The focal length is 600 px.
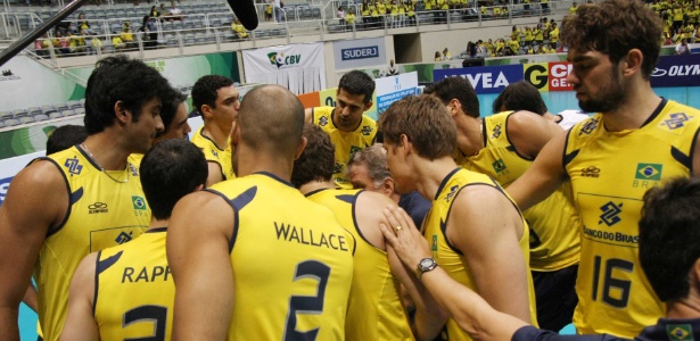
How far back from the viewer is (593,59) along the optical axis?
2.49 meters

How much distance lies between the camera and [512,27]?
109 feet

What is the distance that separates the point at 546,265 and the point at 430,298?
1.99 meters

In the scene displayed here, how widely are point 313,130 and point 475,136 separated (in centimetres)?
197

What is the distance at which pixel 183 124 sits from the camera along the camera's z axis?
461 cm

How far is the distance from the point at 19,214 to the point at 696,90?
2211 cm

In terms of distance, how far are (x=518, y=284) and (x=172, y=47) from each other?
71.0 feet

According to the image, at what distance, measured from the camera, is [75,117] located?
12.0 m

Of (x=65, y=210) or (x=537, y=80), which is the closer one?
(x=65, y=210)

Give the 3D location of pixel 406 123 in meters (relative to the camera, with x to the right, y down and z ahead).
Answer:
(0.24, -0.20, 2.51)

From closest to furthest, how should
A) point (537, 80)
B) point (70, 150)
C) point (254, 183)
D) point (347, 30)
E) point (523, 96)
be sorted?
point (254, 183)
point (70, 150)
point (523, 96)
point (537, 80)
point (347, 30)

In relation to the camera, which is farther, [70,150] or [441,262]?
[70,150]

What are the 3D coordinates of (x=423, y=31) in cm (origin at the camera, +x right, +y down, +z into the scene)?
(404, -762, 3297)

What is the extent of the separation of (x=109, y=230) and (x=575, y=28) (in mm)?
2261

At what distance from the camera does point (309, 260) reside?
1963 mm

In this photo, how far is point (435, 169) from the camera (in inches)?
98.6

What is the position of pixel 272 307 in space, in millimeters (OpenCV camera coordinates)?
(-244, 432, 1898)

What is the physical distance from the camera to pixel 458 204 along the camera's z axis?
2260mm

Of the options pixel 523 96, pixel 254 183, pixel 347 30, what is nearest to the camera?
pixel 254 183

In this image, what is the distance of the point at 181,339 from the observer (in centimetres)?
167

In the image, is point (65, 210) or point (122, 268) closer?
point (122, 268)

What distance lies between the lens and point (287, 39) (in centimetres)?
2584

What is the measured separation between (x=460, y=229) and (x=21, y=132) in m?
9.29
